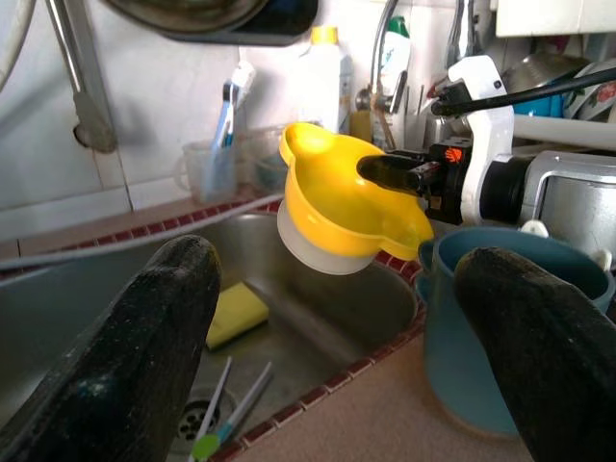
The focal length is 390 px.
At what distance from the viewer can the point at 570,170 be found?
23.0cm

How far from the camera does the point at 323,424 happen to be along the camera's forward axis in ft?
0.731

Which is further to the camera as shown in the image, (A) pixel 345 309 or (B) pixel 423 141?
(B) pixel 423 141

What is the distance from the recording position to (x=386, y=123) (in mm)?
718

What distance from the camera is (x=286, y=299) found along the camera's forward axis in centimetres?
55.6

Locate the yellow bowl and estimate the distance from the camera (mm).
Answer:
(338, 198), 339 mm

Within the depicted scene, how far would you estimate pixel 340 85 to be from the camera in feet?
1.868

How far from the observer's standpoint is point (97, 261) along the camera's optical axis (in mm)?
441

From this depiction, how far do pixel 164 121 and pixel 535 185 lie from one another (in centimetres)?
45.9

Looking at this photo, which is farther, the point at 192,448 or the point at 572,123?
the point at 572,123

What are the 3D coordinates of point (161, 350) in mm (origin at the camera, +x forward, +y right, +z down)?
(65, -25, 20)

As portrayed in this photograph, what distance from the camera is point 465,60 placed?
260 mm

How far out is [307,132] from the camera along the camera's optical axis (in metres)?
0.332

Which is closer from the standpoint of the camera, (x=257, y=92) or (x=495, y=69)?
(x=495, y=69)

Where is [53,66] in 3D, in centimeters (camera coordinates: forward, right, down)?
(43.2, -28.5, -18.3)

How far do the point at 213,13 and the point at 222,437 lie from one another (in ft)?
1.553

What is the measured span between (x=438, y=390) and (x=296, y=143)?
0.703 feet

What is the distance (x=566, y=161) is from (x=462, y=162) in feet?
0.203
